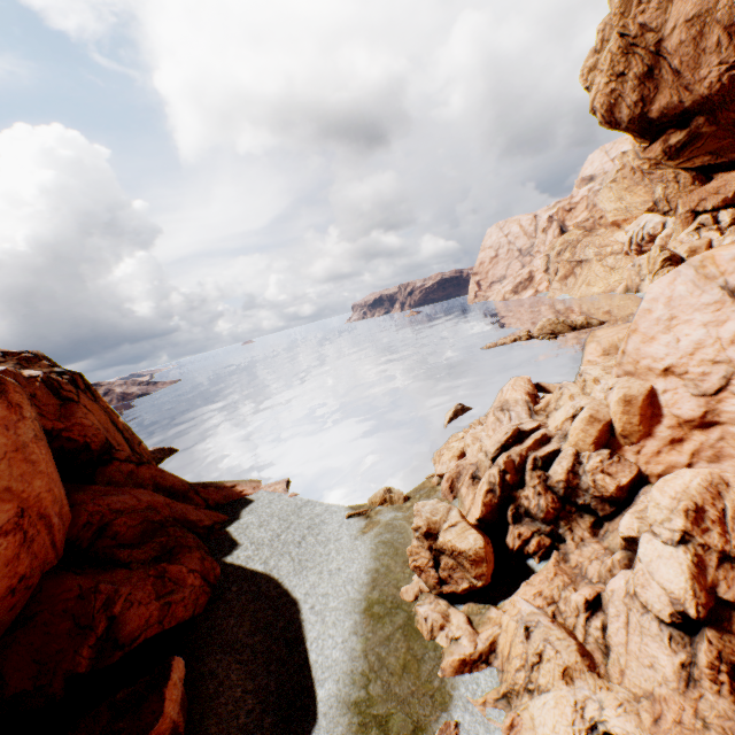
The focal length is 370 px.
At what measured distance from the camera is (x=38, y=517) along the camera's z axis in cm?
1495

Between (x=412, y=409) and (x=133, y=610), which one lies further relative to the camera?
(x=412, y=409)

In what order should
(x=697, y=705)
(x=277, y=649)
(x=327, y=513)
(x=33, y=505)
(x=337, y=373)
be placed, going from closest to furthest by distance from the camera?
(x=697, y=705) → (x=277, y=649) → (x=33, y=505) → (x=327, y=513) → (x=337, y=373)

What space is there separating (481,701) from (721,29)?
1695 inches

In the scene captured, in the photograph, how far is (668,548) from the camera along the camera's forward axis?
329 inches

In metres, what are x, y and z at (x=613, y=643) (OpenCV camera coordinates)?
(6.33, 7.09, 9.44)

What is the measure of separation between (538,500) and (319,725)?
1037cm

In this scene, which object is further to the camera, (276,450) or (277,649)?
(276,450)

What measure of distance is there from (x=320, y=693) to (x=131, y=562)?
934cm

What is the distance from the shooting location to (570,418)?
15852mm

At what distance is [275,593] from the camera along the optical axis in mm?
15656

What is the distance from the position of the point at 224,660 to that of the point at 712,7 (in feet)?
159

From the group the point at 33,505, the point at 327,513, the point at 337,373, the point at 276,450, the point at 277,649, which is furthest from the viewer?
the point at 337,373

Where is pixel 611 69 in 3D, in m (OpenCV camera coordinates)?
(22.83, -27.88, 34.38)

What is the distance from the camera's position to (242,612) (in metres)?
14.6

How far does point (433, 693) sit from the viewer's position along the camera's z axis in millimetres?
10852

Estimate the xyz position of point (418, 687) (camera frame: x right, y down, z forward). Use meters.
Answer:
(1.54, 9.62, 11.05)

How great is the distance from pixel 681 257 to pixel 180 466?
7816 cm

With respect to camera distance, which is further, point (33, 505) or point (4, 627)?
point (33, 505)

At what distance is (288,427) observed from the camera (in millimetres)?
44562

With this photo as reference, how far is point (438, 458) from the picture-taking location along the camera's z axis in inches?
904

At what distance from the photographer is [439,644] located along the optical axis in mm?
12195

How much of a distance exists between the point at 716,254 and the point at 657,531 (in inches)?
354
